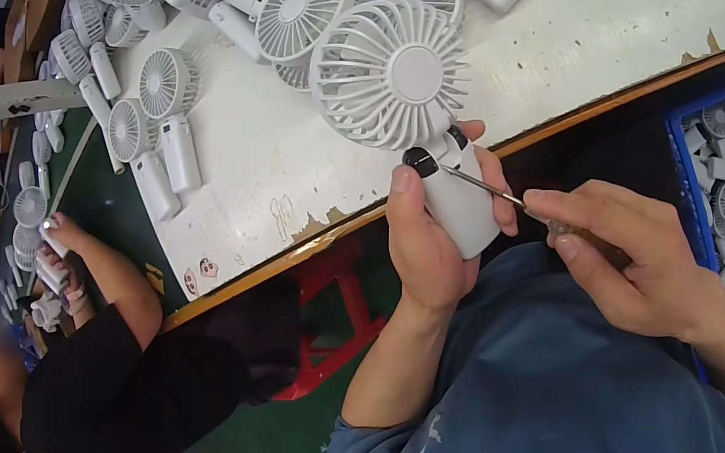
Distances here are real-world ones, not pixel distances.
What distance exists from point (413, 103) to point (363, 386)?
281mm

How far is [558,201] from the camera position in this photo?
189mm

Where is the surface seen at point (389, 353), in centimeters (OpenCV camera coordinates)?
(2.2, 10.9, 31.5)

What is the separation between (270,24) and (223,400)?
0.677 m

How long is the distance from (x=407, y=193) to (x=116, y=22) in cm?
52.6

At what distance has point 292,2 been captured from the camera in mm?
250

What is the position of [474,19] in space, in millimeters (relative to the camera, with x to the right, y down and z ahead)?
(91, -180, 283)

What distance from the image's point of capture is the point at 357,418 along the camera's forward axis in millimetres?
357

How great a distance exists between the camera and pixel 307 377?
91.9 centimetres

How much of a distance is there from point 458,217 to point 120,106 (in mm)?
476

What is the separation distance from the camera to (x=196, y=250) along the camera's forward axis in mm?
482

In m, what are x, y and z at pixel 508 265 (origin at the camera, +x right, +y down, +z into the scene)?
(0.179, 0.048, 0.446)

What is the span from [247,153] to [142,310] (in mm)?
348

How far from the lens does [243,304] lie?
718mm

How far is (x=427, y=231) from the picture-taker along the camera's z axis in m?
0.227

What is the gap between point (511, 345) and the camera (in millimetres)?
328

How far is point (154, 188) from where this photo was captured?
45.0cm

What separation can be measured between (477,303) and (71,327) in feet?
3.008
